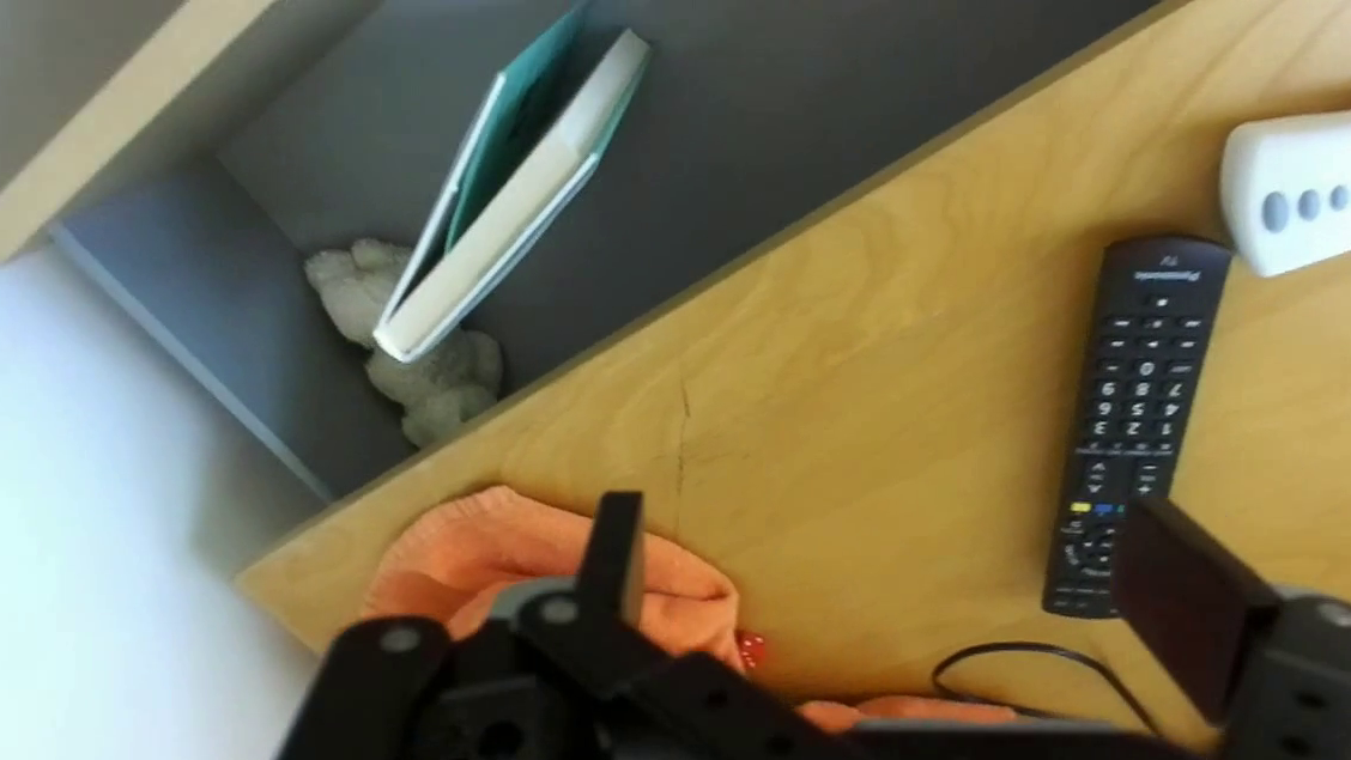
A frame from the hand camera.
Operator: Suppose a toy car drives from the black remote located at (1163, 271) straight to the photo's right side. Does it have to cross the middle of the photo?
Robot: no
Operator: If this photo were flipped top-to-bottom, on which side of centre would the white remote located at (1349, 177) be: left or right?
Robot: right
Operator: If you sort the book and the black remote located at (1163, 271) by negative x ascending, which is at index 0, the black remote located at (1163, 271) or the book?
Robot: the black remote
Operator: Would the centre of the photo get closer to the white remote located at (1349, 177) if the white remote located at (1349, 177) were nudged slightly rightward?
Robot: no
